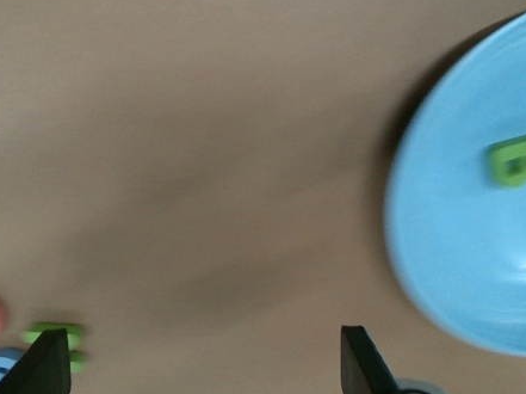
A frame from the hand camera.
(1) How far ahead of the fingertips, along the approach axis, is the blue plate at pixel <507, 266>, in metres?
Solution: approximately 0.097 m
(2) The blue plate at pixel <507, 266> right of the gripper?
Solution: yes
